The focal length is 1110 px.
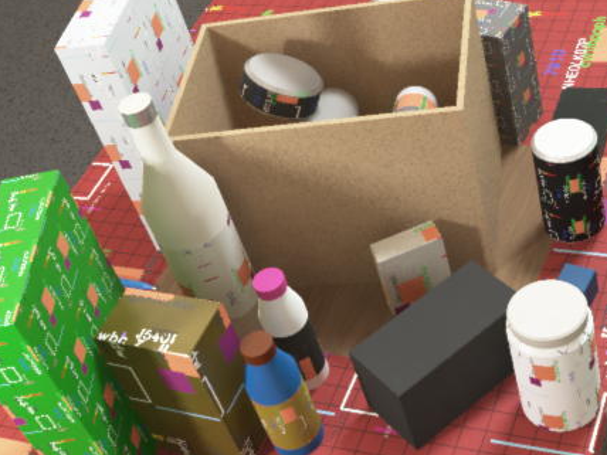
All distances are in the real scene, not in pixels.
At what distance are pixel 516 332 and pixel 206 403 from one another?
28.5 cm

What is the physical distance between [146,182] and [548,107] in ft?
1.742

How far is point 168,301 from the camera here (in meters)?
1.000

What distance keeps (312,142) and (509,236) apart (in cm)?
26.3

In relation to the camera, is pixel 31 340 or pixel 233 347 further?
pixel 233 347

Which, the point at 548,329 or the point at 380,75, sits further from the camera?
the point at 380,75

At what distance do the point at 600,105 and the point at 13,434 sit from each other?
0.754 meters

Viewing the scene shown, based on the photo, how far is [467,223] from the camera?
1110 millimetres

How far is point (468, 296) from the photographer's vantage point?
1025mm

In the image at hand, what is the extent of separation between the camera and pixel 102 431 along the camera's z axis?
98.7 centimetres

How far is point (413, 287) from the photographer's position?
3.664 feet

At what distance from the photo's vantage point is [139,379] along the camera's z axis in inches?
39.82

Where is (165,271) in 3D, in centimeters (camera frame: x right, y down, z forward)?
(-15.9, 5.1, 129.3)

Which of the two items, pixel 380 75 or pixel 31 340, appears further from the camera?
pixel 380 75

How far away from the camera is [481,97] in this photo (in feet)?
3.774

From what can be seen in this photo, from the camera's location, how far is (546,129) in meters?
1.109

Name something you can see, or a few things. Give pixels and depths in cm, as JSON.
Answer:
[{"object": "box", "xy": [410, 264], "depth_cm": 109.6}, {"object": "can", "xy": [281, 87], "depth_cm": 114.0}]

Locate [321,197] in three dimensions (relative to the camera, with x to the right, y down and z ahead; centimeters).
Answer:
(1.8, -3.0, 111.5)
